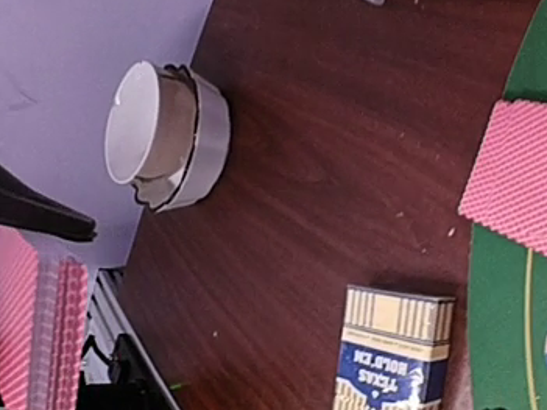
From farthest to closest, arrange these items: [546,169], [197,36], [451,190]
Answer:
[197,36]
[451,190]
[546,169]

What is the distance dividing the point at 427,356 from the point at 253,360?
181 millimetres

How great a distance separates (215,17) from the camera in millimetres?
526

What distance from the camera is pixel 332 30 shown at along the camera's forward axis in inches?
15.10

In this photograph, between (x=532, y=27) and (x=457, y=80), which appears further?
(x=457, y=80)

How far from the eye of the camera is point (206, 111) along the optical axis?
448mm

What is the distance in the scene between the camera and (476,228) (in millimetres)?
274

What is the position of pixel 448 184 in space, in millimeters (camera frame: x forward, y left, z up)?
(295, -101, 11)

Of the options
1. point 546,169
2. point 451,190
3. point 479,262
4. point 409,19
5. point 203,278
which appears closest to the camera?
point 546,169

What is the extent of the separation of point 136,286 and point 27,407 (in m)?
0.461

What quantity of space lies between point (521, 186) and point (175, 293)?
1.207 ft

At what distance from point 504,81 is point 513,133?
0.037 metres

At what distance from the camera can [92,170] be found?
0.610 meters

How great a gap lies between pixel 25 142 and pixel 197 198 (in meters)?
0.232

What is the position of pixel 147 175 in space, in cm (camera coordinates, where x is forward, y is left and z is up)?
(45.1, 11.0, 2.5)

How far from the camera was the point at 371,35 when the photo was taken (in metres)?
0.353

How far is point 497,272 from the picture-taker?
0.856ft

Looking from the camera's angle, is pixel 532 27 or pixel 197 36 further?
pixel 197 36

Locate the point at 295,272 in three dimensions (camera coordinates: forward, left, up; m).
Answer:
(0.389, -0.016, -0.049)

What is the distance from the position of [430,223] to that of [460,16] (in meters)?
0.127

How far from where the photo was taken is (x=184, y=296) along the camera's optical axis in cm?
50.8

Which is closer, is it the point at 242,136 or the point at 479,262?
the point at 479,262

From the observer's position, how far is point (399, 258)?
12.44 inches
